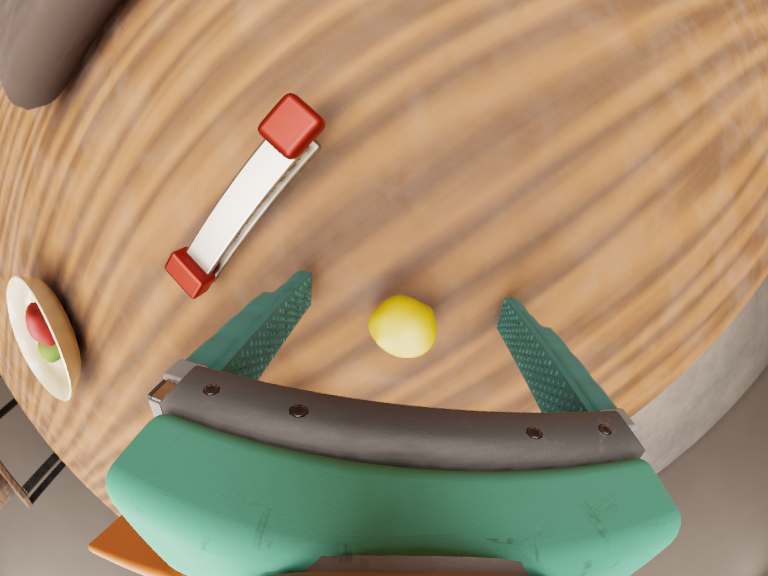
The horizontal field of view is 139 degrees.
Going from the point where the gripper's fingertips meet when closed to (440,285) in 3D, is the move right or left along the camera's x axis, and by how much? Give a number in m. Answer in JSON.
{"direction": "right", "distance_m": 0.022}

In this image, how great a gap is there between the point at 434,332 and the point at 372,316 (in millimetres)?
40

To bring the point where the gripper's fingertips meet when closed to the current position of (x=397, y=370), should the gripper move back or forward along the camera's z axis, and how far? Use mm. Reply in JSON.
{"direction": "forward", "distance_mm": 26}

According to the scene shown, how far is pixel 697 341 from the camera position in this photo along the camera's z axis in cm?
20.9

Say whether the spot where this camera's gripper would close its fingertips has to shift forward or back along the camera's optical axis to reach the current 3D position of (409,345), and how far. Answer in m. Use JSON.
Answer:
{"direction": "back", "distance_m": 0.028}

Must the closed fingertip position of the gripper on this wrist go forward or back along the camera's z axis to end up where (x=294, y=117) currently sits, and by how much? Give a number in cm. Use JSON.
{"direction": "back", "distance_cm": 6.3}

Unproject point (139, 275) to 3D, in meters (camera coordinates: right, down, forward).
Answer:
(-0.218, -0.011, 0.223)

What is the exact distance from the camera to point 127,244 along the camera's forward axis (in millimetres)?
214

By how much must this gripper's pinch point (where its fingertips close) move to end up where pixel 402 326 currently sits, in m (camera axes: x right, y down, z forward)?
(-0.005, 0.013, -0.031)

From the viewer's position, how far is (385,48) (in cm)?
16.0

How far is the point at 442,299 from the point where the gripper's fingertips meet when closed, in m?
0.025

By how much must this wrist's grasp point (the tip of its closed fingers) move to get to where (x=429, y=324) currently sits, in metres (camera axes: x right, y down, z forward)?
(0.011, 0.012, -0.027)

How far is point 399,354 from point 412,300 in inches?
1.33

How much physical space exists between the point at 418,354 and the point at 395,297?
3.7 centimetres

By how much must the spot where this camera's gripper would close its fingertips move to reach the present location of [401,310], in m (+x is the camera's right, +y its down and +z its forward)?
(-0.005, 0.004, -0.028)

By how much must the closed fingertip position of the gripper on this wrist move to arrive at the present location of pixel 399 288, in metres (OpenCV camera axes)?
(-0.005, -0.008, 0.004)

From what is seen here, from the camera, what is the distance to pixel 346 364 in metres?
0.234

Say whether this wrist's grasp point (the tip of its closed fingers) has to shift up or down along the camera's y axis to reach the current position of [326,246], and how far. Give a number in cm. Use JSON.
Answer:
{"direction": "up", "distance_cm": 3.6}

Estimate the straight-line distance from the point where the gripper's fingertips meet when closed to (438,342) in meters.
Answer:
0.042

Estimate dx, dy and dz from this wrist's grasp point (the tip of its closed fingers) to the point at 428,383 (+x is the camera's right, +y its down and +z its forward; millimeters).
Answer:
(19, 65, 28)
